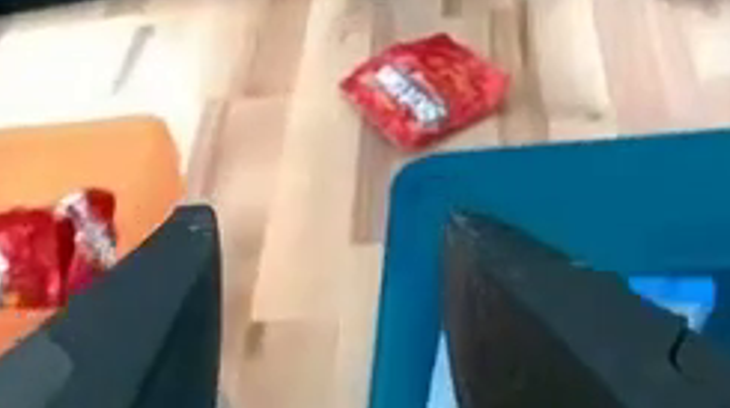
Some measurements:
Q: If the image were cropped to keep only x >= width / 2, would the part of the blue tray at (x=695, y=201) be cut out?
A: no
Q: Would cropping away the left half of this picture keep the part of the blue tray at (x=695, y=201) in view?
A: yes
